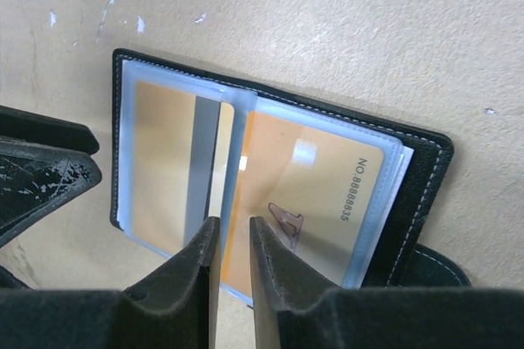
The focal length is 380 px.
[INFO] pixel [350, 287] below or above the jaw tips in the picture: below
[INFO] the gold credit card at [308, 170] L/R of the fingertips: right
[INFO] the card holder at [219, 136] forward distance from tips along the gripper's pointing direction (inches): 1.4
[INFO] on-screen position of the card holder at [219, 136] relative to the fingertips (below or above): above
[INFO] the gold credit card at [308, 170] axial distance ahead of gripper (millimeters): 13
